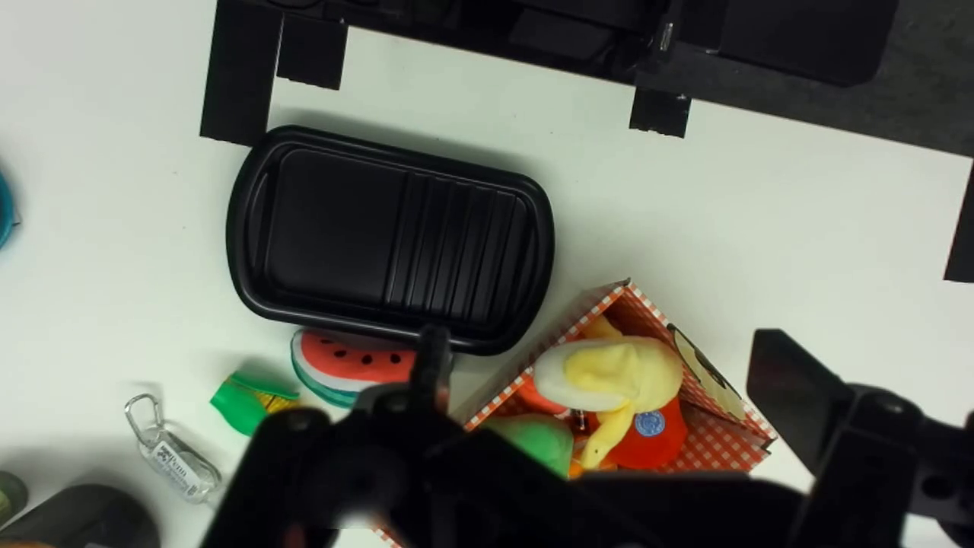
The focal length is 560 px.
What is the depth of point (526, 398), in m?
0.451
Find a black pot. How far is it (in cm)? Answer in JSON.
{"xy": [98, 511], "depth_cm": 44.5}
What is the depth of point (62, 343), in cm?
46.3
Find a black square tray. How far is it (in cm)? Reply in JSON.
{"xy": [388, 237], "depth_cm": 46.2}
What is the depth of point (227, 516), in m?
0.085
